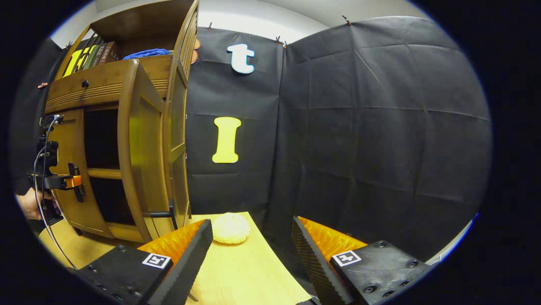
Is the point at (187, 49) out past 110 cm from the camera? no
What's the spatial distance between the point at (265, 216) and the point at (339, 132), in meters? roughly 0.942 m
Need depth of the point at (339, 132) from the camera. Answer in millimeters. The depth is 779 mm.
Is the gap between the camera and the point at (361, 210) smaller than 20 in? no
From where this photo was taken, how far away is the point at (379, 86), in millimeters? It's roughly 580 mm from the lens.
